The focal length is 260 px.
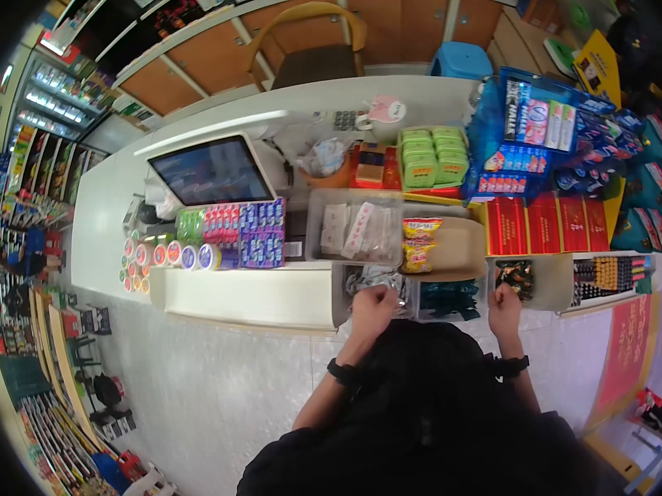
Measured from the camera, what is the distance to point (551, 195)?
436 mm

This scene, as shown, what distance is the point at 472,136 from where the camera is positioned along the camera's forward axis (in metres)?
0.370

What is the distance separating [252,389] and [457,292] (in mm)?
1534

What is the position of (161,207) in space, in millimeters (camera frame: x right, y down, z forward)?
(-459, -108, 570)

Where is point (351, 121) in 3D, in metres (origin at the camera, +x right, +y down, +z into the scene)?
(0.051, -0.346, 0.634)

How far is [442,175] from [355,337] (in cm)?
33.9

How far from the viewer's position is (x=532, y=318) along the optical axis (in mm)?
1219

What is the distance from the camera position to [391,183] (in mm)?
506

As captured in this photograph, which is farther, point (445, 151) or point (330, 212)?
point (330, 212)

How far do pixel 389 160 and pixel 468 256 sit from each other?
317 mm

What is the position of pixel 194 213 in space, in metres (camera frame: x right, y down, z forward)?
(-0.371, -0.094, 0.613)

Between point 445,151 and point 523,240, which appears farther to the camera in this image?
point 523,240

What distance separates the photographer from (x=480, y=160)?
0.362 meters

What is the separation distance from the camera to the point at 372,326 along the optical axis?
39.0 cm

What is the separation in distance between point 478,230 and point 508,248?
124 millimetres

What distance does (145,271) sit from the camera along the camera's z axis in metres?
0.669

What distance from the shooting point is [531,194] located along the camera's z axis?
0.427m

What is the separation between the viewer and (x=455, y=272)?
59.7 cm

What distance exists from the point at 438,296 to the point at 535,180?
39.3 centimetres

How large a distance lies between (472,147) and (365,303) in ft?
1.129
